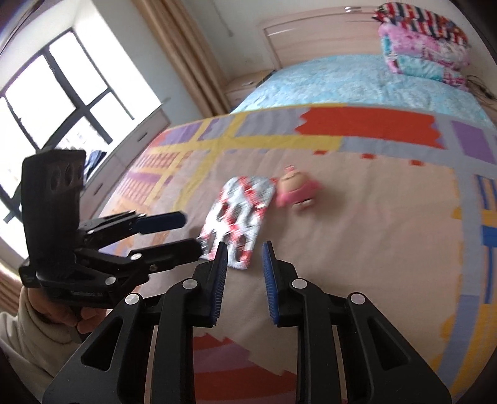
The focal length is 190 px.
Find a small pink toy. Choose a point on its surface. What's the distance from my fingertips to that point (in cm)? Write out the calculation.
Where the fingertips would meet: pixel (249, 255), depth ≈ 12.9 cm
Small pink toy: pixel (297, 190), depth ≈ 14.4 cm
Ahead = object depth - fingertip depth = 14.4 - 12.9 = 1.5 cm
Right of the fingertips ≈ 3.7 cm
Down from the fingertips ≈ -4.7 cm
Distance = sqrt(ahead^2 + right^2 + down^2) = sqrt(1.5^2 + 3.7^2 + (-4.7)^2) = 6.2 cm
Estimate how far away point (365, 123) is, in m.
0.174
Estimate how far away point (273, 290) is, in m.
0.077
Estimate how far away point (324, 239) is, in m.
0.131
